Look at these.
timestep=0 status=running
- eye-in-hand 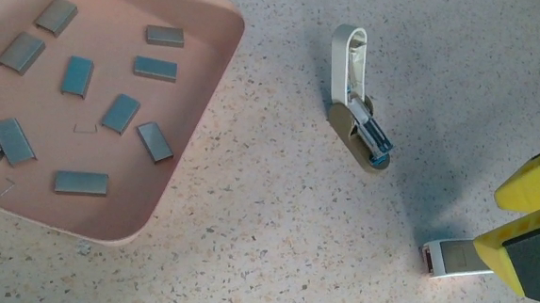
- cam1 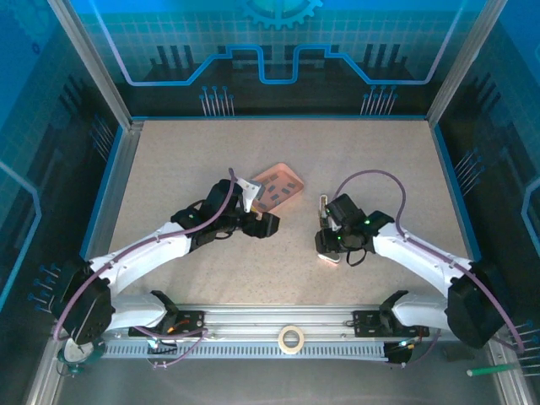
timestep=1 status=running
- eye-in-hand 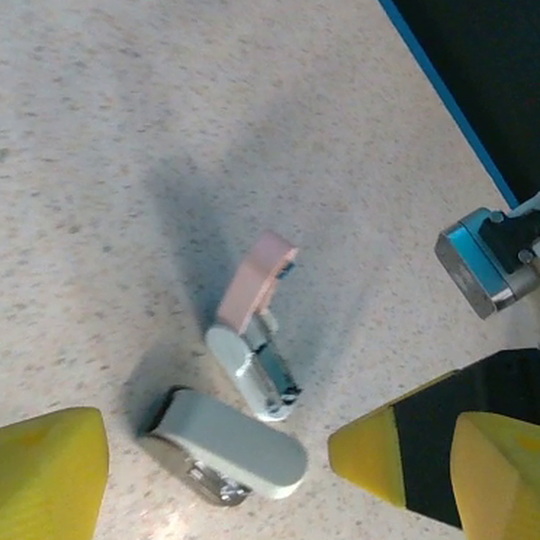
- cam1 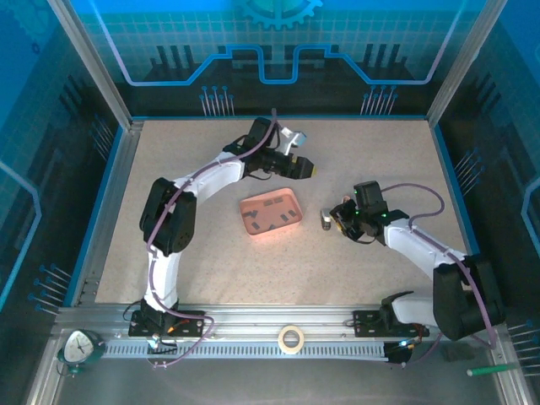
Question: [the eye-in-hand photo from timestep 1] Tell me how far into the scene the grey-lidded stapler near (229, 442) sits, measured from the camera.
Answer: 9 in

